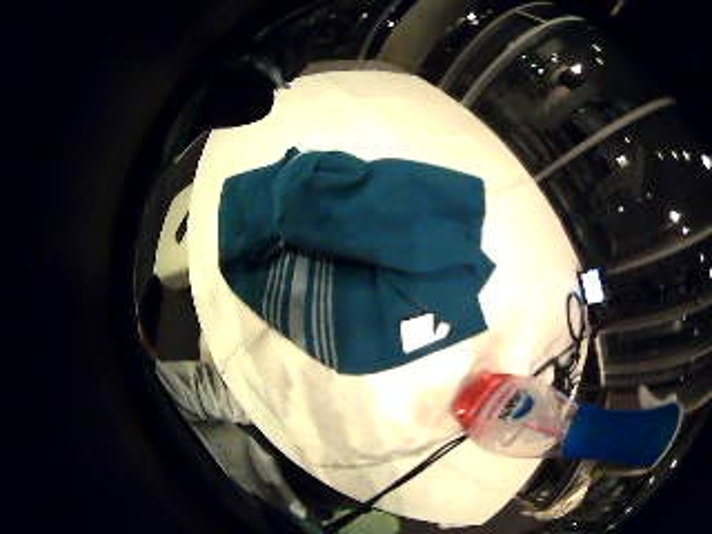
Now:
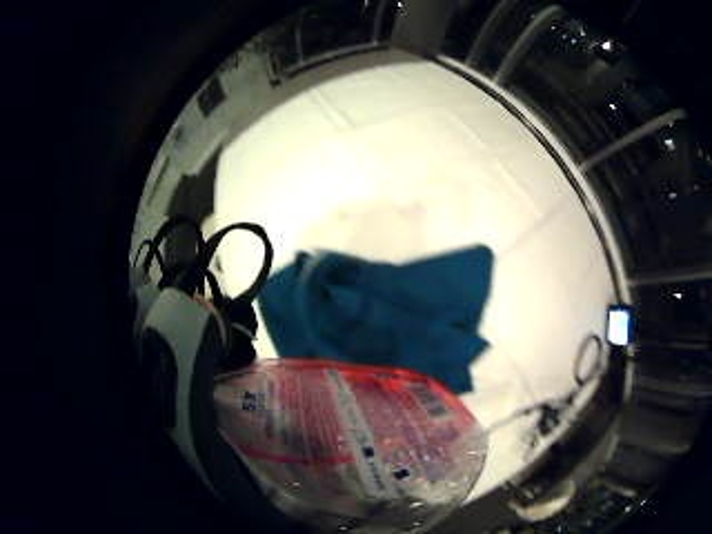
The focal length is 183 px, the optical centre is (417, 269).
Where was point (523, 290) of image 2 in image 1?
[510, 230]
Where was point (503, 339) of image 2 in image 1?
[505, 270]
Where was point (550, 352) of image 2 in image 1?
[547, 297]
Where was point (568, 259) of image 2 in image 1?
[538, 220]
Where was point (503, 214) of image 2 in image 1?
[481, 173]
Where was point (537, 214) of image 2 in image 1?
[507, 181]
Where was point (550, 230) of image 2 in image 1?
[519, 195]
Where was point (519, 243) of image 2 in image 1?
[497, 195]
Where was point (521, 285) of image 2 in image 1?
[507, 226]
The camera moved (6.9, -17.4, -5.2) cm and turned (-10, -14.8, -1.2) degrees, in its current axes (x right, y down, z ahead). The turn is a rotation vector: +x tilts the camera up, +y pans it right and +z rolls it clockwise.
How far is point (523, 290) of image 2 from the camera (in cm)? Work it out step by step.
Same point in image 1: (510, 230)
Lens distortion: too large to triangulate
Depth ≈ 32.0 cm
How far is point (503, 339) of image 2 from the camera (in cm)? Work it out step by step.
Same point in image 1: (505, 270)
Lens distortion: too large to triangulate
Depth ≈ 30.1 cm
